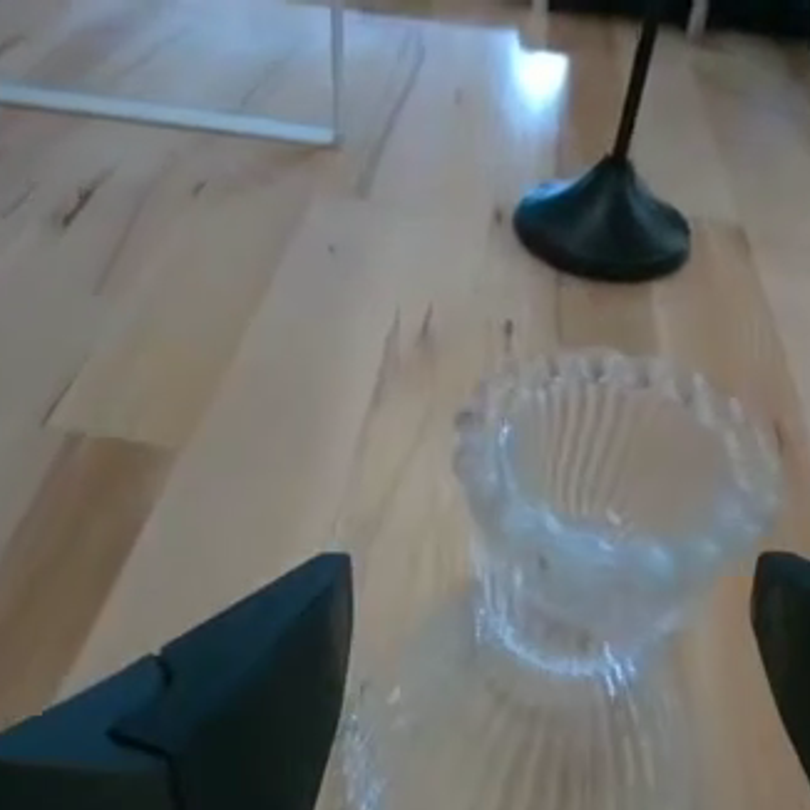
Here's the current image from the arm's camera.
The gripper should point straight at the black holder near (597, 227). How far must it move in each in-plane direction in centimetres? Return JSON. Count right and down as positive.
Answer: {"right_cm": 3.2, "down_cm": -3.2}
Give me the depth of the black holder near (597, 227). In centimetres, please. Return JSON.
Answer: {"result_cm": 30.5}
